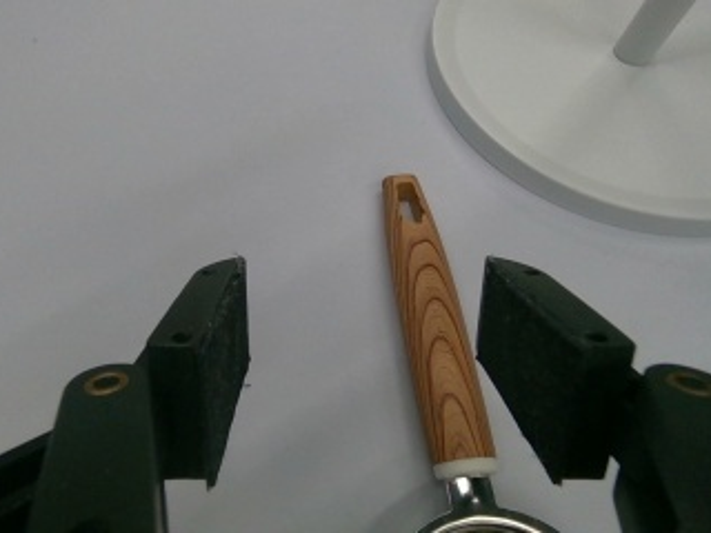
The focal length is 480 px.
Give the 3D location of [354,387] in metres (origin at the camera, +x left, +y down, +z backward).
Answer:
(0.001, 0.044, -0.174)

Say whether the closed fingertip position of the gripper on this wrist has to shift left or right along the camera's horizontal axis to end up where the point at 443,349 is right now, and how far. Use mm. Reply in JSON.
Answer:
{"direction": "right", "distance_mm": 29}

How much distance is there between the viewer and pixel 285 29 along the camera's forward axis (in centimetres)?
26.7

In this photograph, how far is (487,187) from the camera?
225mm

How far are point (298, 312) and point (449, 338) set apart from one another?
58mm

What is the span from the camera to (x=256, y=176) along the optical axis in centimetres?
21.6

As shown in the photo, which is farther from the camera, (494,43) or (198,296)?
(494,43)

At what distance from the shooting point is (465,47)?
10.19 inches

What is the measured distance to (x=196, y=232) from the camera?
199mm

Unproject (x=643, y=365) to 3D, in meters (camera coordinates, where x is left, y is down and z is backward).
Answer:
(-0.107, 0.037, -0.190)

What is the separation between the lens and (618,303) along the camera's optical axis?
7.94 inches

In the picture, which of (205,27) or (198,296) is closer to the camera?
(198,296)

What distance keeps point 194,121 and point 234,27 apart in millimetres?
73

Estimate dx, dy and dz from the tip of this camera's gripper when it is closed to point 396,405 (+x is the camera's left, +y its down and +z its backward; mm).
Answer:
(-15, 42, -59)

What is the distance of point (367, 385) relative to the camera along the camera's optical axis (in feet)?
0.57

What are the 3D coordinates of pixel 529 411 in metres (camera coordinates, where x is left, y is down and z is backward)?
(-0.030, 0.025, -0.087)

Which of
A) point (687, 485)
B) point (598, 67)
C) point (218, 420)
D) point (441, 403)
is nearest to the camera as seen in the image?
point (687, 485)

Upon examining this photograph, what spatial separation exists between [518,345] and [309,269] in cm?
11.7

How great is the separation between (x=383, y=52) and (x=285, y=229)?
0.13 meters

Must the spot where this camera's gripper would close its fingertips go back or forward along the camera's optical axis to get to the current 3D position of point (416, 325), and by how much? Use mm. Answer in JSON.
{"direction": "forward", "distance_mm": 57}

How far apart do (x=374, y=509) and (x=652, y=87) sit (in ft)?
0.80

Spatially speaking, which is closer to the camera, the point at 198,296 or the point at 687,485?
the point at 687,485

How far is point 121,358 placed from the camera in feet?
0.56

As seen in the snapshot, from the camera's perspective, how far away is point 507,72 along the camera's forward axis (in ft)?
0.83

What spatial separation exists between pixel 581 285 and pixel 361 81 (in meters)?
0.14

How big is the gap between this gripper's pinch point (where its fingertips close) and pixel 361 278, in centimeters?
8.2

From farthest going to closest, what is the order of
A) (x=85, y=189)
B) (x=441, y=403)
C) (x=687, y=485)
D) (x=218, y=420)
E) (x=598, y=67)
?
(x=598, y=67) > (x=85, y=189) > (x=441, y=403) > (x=218, y=420) > (x=687, y=485)
